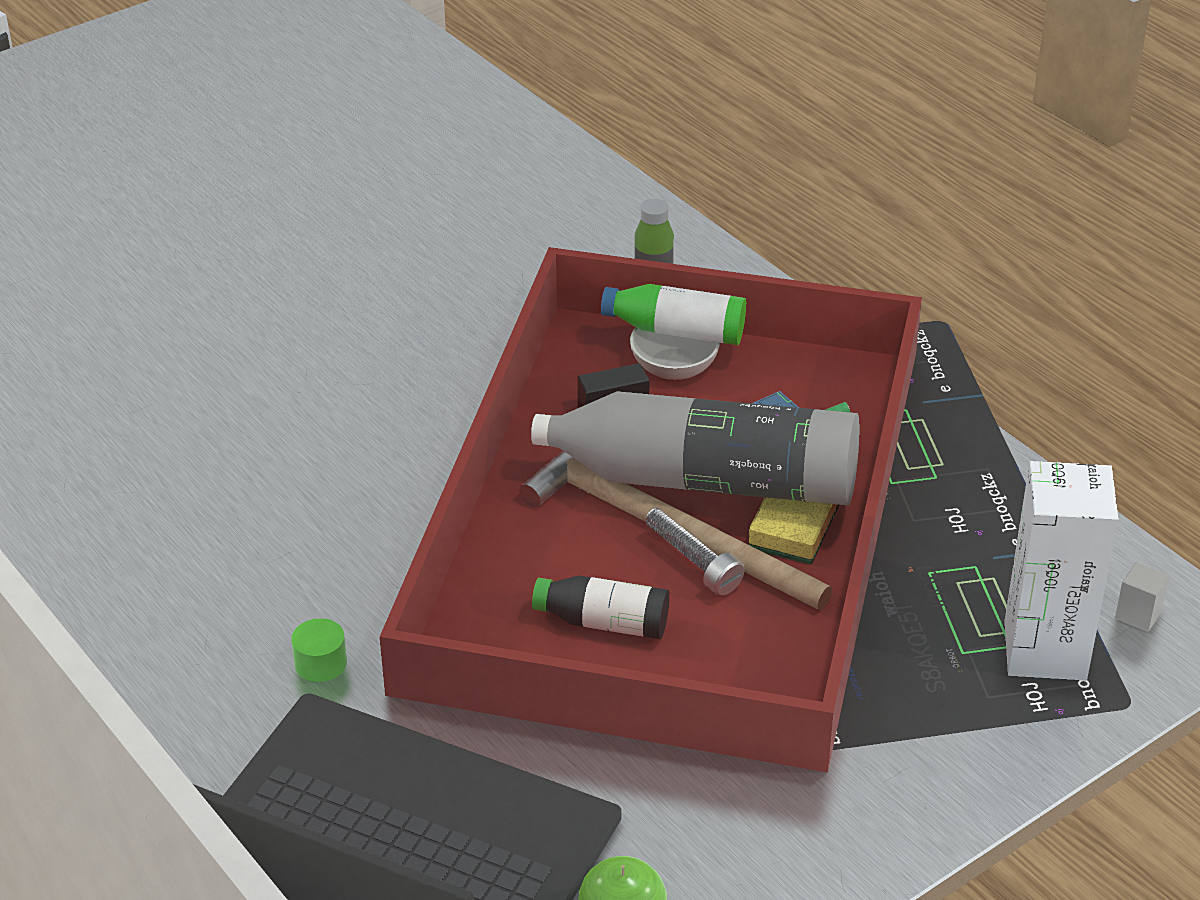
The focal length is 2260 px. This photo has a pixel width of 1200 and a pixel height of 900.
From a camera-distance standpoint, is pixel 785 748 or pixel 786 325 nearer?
pixel 785 748

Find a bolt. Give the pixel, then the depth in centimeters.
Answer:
[714,566], 209.1 centimeters

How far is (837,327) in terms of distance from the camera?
2386 mm

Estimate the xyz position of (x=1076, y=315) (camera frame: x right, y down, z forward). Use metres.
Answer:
(0.838, -0.237, 3.979)

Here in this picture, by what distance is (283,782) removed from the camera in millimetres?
1932

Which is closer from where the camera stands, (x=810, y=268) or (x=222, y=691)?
(x=222, y=691)

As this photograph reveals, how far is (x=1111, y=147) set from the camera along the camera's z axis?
172.69 inches

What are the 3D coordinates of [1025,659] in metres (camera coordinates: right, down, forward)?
(0.381, 0.187, 2.025)

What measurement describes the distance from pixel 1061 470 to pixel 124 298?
1074mm

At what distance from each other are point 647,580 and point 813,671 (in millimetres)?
190

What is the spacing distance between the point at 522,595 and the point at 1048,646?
48.5cm

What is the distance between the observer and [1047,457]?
145.22 inches

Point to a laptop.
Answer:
(405, 815)

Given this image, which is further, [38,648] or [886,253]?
[886,253]

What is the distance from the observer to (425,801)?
6.287 ft

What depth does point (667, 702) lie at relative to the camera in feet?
6.38

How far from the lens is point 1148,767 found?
3181mm

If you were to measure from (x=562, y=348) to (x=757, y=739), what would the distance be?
0.60 m

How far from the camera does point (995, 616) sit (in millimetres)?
2098
